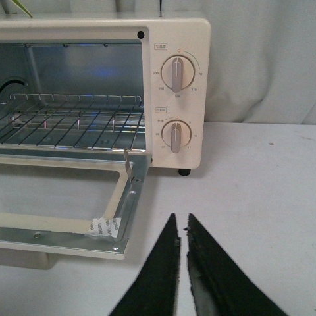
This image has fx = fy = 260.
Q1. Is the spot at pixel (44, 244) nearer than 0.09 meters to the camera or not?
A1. nope

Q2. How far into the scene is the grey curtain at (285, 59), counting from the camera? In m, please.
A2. 0.453

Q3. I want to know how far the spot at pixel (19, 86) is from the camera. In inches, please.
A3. 18.3

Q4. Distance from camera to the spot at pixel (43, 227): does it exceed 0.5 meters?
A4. nope

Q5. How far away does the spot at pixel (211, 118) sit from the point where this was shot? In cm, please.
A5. 53.6

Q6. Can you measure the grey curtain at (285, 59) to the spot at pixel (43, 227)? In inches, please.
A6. 17.9

